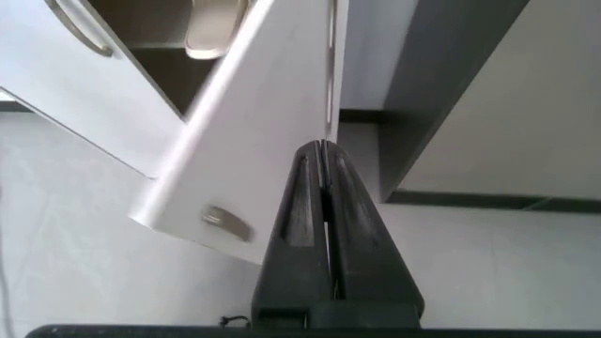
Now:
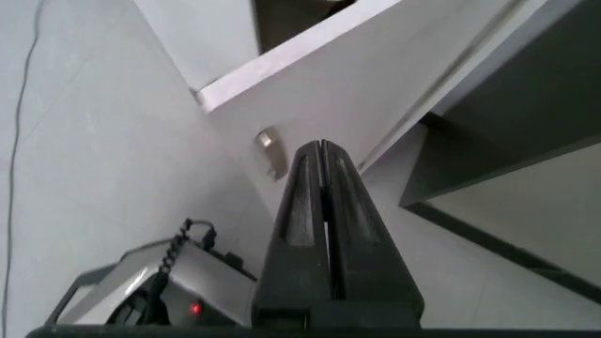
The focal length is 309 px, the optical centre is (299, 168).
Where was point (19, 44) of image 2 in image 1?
out of view
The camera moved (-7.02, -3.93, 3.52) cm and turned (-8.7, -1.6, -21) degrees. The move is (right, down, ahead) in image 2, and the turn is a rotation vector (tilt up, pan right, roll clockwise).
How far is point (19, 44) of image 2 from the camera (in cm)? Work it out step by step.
In image 1: out of view, so can't triangulate
Depth by eye: about 105.6 cm
